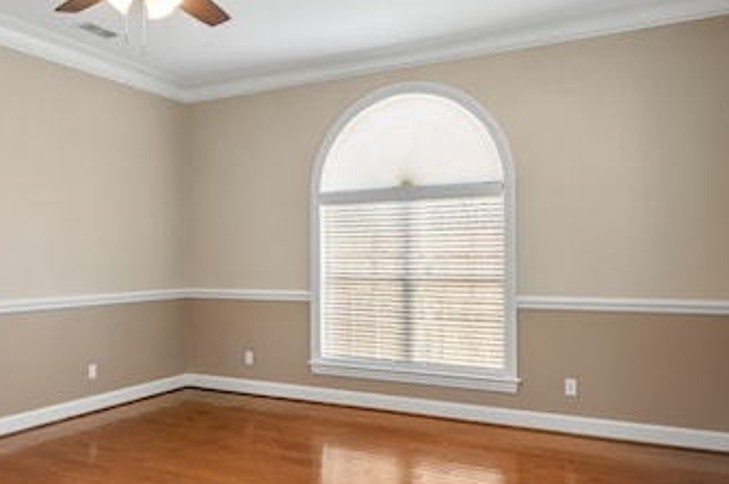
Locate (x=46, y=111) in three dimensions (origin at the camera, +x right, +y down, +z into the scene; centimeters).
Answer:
(-254, -104, 491)

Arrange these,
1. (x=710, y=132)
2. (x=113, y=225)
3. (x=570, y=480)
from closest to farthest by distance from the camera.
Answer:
(x=570, y=480)
(x=710, y=132)
(x=113, y=225)

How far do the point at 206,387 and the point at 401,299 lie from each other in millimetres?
2267

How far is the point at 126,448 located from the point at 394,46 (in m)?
3.75

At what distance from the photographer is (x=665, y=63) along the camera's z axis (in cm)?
477

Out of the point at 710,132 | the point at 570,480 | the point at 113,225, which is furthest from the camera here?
the point at 113,225

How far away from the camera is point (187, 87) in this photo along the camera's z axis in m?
6.37

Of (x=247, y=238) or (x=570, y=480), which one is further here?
(x=247, y=238)

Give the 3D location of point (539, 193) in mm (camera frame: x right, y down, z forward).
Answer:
(1290, -352, 5088)

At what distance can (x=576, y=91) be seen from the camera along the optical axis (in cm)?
501

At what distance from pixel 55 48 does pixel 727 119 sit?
4873 millimetres

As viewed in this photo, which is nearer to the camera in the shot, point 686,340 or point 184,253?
point 686,340

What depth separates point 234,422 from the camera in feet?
16.7

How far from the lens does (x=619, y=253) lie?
4854 mm

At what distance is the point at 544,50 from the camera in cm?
512

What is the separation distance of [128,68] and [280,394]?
130 inches

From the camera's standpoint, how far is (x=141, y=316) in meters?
5.84

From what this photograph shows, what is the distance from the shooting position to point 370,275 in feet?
18.8

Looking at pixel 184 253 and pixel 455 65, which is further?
pixel 184 253

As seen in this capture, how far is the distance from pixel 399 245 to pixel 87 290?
271 centimetres

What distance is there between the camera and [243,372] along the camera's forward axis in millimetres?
6166

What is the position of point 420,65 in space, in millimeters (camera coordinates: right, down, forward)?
(432, -1445, 5524)

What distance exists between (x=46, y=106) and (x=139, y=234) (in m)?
1.45
